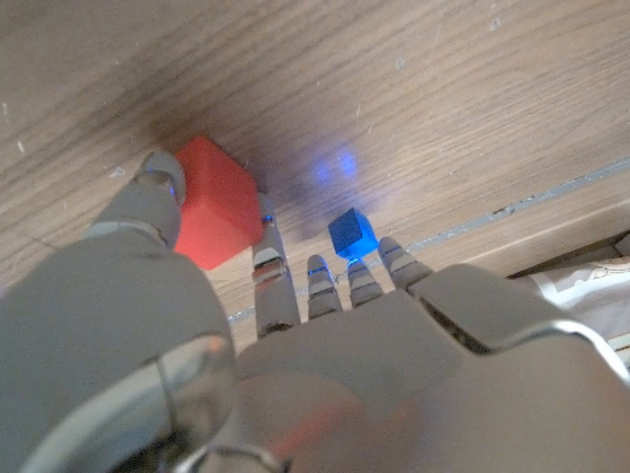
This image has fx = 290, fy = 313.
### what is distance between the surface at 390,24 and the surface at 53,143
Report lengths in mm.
149 mm.

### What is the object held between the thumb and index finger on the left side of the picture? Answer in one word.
Block

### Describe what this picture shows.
A gray robotic hand reaches over a wooden surface with a red block by its thumb and a small blue cube near its other fingertips.

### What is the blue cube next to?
The blue cube is next to the tips of the robot hand's fingers.

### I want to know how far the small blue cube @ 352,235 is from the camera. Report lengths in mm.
210 mm.

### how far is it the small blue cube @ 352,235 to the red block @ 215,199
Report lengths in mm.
110 mm.

